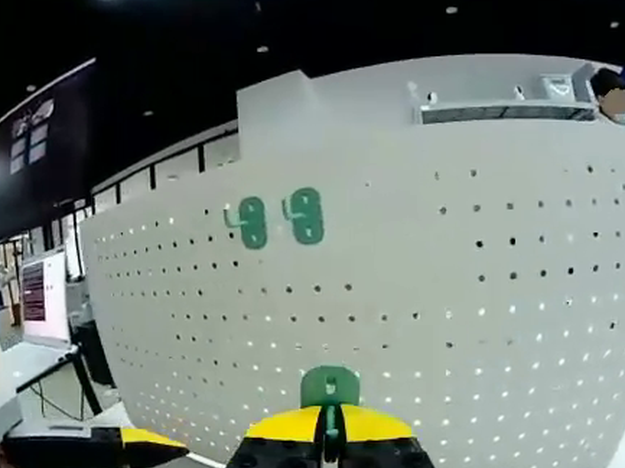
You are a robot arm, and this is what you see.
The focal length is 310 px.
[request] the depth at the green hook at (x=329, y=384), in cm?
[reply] approximately 11.9 cm
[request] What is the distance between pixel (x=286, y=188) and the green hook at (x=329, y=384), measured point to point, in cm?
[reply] approximately 16.7 cm
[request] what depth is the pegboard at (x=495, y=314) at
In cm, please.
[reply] approximately 19.5 cm
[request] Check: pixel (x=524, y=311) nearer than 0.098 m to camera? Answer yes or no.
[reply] no
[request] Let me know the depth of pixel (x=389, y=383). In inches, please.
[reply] approximately 9.0 in
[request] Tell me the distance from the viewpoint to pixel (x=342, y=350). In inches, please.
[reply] approximately 9.5 in
